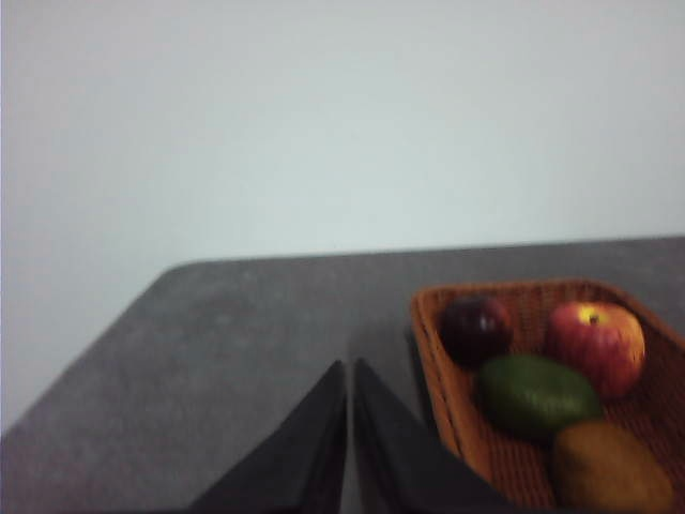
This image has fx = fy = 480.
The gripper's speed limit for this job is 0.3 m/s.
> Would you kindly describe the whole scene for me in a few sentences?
A dark grey surface stands in front of a plain, pale wall, and its left side is empty. On the right is an open reddish-brown container holding a dark purple round item, a red and yellow apple-like item, a green oval item and an orange-brown item. Dark gripper fingers reach in from the bottom of the view.
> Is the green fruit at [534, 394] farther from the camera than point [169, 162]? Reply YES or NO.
NO
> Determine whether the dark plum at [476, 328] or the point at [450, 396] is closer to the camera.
the point at [450, 396]
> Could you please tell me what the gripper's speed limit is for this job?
It is 0.3 m/s.
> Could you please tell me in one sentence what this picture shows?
The picture shows a brown tray or box holding several fruit-like items on a dark grey surface, with dark gripper fingers at the bottom edge.
